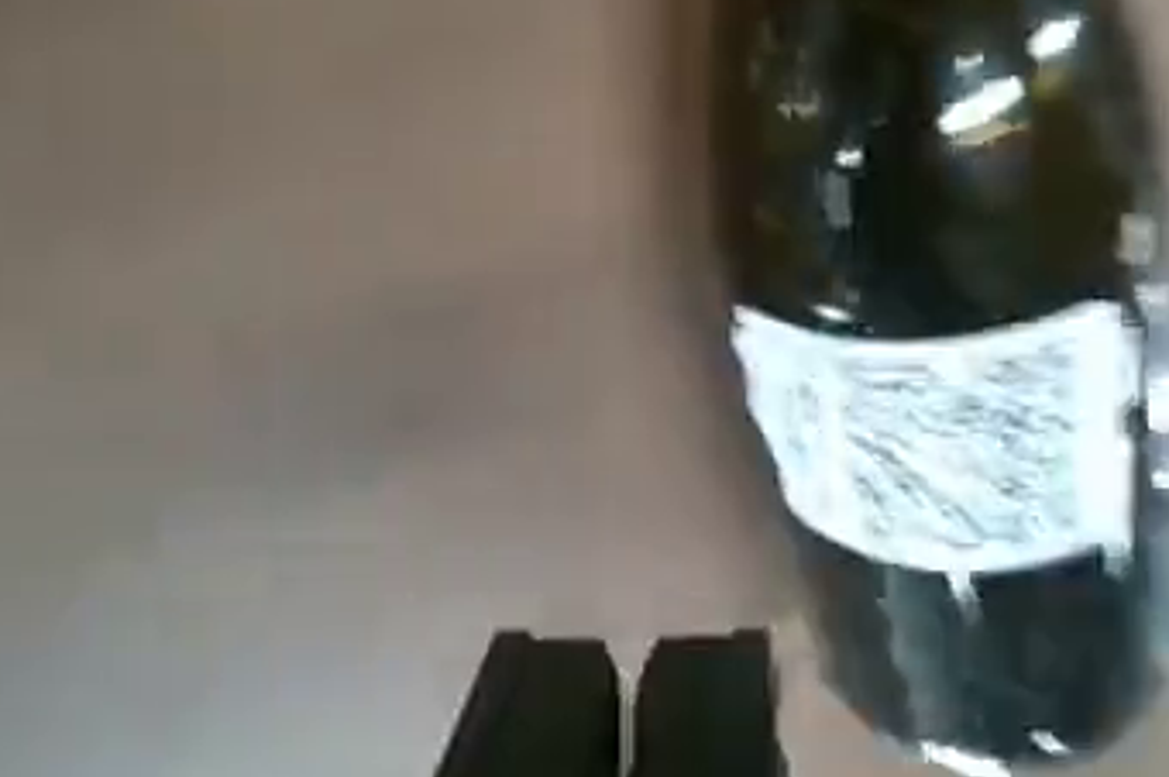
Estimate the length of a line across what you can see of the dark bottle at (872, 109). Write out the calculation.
Actual size ≈ 7.1 cm
Opposite edges: (718, 126), (1142, 82)
Size in pixels = √((1142 − 718)² + (126 − 82)²) = 426 px
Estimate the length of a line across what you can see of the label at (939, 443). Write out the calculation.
Actual size ≈ 6.5 cm
Opposite edges: (768, 449), (1132, 438)
Size in pixels = √((1132 − 768)² + (449 − 438)²) = 364 px
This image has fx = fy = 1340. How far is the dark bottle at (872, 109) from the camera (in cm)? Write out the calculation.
Distance from the camera = focal length × actual size ÷ size in pixels = 1340 × 7.1 ÷ 426 = 22.3 cm
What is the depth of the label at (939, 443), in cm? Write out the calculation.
Distance from the camera = focal length × actual size ÷ size in pixels = 1340 × 6.5 ÷ 364 = 23.9 cm
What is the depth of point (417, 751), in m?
0.30
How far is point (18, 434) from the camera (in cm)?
23.1
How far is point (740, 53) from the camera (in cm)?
21.8
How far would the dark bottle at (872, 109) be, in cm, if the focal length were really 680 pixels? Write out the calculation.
Distance from the camera = focal length × actual size ÷ size in pixels = 680 × 7.1 ÷ 426 = 11.3 cm
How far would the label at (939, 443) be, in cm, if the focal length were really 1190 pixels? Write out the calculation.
Distance from the camera = focal length × actual size ÷ size in pixels = 1190 × 6.5 ÷ 364 = 21.2 cm
